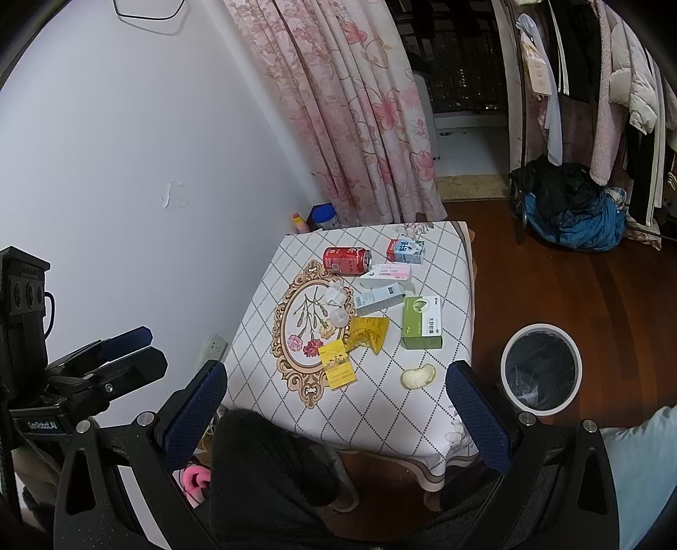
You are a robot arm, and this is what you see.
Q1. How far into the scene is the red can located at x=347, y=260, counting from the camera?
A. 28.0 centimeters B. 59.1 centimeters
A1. B

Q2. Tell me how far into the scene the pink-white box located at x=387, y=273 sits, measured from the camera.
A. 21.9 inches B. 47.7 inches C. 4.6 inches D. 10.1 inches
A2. A

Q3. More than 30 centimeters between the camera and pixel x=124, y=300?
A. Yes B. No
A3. A

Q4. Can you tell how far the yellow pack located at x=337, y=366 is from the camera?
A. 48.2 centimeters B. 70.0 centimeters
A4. A

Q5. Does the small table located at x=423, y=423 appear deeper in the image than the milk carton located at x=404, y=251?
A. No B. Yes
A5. A

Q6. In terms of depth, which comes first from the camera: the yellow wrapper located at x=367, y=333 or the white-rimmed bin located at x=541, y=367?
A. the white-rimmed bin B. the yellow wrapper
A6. B

